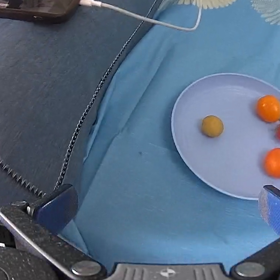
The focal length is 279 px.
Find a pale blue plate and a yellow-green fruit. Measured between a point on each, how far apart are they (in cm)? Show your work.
Pale blue plate: at (215, 169), depth ~ 32.4 cm
Yellow-green fruit: at (212, 126), depth ~ 34.2 cm
Offset across the image ~ 5.1 cm
Depth offset = 34.2 - 32.4 = 1.8 cm
Total distance = sqrt(offset across the image**2 + depth offset**2) = sqrt(5.1**2 + 1.8**2) = 5.4 cm
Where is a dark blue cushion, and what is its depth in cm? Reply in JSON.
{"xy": [9, 79], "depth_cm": 20.9}
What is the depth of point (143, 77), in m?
0.41
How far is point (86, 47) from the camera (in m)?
0.28
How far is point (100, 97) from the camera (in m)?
0.35
